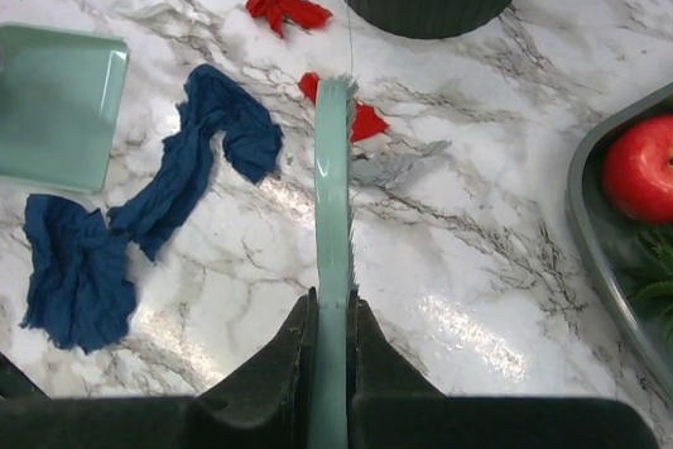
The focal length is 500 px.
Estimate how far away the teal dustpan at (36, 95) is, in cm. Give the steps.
Physical size ≈ 13.9 cm
Opposite edges: (20, 180), (49, 30)
Size in the image = √((49 - 20)² + (180 - 30)²) = 153 px
Distance = focal length × physical size / size in the image = 500 × 13.9 / 153 = 45.4 cm
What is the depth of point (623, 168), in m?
0.353
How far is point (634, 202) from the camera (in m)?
0.356
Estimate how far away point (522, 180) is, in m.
0.411
